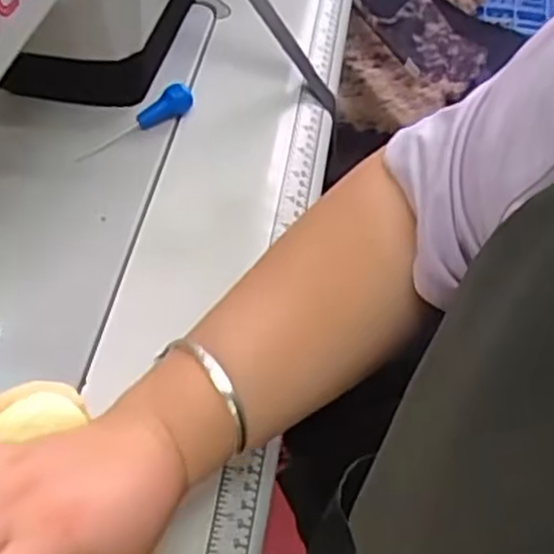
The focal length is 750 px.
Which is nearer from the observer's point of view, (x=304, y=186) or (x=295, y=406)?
(x=295, y=406)

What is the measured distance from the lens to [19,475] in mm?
332

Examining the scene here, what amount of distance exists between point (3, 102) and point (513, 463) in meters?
0.51

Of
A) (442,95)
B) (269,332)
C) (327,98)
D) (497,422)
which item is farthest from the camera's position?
(442,95)

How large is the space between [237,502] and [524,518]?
21.9 cm

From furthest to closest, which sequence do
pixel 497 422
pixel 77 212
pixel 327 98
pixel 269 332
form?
1. pixel 327 98
2. pixel 77 212
3. pixel 269 332
4. pixel 497 422

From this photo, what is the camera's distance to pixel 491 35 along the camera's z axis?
114.8 cm

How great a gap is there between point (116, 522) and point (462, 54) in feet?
3.06

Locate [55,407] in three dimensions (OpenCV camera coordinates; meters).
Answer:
(-0.109, 0.064, 0.395)

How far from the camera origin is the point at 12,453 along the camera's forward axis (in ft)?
1.13

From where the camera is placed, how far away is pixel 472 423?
27.2cm

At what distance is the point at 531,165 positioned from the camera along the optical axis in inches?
11.65

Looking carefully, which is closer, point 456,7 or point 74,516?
point 74,516

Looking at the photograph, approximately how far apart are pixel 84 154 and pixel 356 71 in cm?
53.8

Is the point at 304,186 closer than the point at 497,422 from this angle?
No

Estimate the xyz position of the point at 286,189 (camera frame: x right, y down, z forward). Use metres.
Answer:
(0.007, -0.066, 0.563)

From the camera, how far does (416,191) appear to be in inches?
15.03

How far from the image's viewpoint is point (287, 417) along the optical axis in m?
0.40

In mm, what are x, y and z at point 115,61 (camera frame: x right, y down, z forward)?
(-121, -163, 565)

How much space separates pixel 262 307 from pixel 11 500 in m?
0.14

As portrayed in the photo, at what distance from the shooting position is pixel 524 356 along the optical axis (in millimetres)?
256

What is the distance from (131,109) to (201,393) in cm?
29.4

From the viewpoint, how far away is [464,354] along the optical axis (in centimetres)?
28.6
